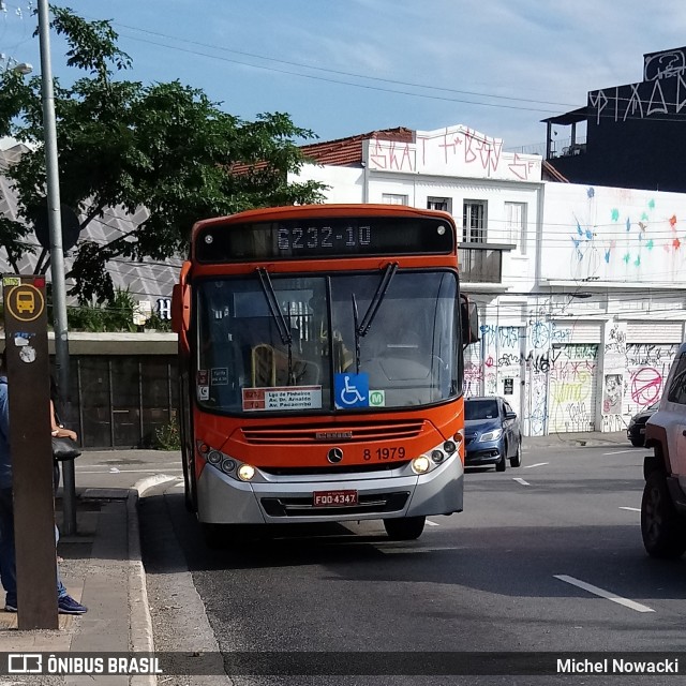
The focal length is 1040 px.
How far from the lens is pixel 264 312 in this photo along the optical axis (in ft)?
31.7

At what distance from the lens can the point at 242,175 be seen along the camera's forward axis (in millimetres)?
23875

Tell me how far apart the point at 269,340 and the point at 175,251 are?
39.4 feet

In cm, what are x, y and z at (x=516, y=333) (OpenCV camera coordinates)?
(604, -32, 3612)

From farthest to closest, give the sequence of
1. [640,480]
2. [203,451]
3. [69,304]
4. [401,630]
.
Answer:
[69,304] → [640,480] → [203,451] → [401,630]

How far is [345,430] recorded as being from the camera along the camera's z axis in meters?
9.48

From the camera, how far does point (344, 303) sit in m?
9.73

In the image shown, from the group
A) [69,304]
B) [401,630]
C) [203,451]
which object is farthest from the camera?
[69,304]

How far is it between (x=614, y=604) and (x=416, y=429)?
2564 millimetres

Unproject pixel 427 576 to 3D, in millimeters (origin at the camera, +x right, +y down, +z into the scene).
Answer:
(732, 2029, 9016)

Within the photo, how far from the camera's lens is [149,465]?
2361 cm

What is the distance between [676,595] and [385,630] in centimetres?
252

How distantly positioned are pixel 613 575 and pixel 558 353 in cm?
2869

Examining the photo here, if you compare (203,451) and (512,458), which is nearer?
(203,451)

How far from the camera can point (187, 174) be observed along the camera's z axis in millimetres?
20531

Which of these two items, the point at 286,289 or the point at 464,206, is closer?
the point at 286,289

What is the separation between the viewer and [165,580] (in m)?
9.38

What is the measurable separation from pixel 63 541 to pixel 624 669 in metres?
6.66

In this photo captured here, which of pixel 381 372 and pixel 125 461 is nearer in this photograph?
pixel 381 372

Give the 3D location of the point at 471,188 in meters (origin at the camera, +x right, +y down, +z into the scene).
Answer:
(4.31, -5.21, 34.88)

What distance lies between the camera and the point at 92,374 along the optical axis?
88.8 ft

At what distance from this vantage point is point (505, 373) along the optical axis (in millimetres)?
35875

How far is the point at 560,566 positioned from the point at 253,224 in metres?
4.26
